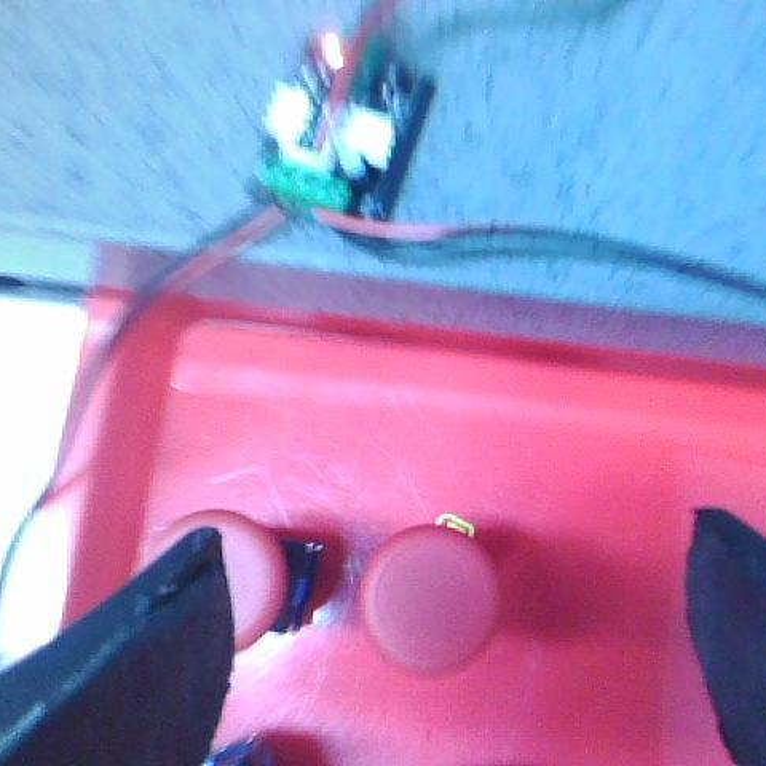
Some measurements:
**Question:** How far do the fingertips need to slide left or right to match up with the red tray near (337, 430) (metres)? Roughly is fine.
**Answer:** left 0.05

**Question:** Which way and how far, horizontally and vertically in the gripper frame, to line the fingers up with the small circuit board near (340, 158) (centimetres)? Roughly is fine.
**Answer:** left 3 and up 5

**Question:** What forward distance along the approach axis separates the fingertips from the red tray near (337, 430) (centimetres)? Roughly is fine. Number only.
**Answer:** 16

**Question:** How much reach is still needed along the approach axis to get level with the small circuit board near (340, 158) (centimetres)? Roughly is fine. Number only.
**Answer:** 10

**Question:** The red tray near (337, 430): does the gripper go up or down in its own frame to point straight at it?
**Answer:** down

